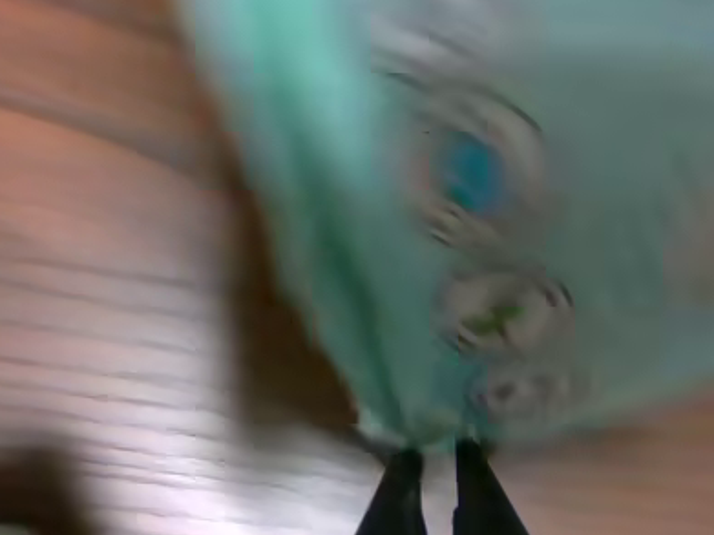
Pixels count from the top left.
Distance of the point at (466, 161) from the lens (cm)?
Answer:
8.5 cm
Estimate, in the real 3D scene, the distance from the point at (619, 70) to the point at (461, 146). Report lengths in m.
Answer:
0.025 m
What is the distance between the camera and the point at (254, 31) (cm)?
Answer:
8.2 cm
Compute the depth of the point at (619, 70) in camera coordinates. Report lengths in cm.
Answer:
8.1 cm
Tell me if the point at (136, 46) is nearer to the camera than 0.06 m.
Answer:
nope
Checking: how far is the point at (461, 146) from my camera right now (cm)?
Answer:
8.5 cm
